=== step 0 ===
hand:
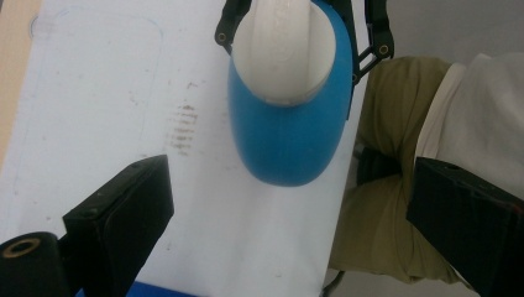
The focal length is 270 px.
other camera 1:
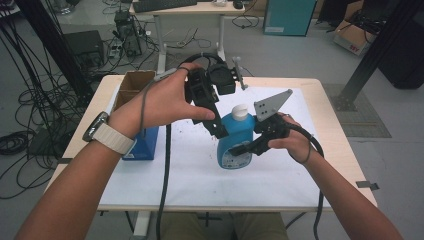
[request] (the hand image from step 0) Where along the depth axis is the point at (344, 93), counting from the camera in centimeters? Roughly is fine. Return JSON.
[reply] {"estimate_cm": 12}
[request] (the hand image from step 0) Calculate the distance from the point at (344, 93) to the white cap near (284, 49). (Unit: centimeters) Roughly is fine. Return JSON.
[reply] {"estimate_cm": 4}
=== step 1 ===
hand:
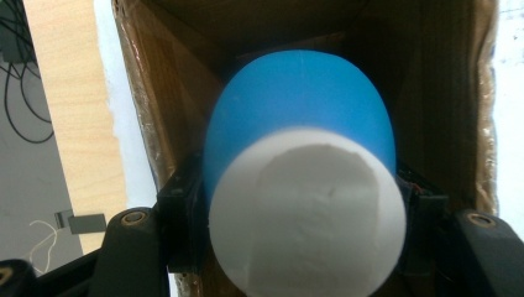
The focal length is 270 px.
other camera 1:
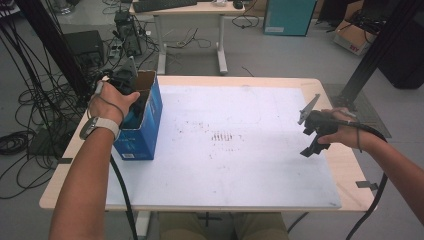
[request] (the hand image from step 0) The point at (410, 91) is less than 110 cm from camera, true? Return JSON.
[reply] {"estimate": true}
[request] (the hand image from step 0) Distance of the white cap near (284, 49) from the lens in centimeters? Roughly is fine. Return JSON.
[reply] {"estimate_cm": 8}
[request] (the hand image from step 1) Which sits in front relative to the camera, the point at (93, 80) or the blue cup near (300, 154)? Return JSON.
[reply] {"estimate": "blue cup near (300, 154)"}
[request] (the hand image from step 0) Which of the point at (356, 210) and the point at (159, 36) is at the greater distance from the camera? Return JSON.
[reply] {"estimate": "point at (356, 210)"}
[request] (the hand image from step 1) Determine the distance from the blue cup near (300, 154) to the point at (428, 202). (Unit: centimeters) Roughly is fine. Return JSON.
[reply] {"estimate_cm": 4}
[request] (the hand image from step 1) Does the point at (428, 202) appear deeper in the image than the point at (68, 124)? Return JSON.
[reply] {"estimate": false}
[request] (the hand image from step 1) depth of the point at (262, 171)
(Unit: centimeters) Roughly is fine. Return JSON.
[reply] {"estimate_cm": 6}
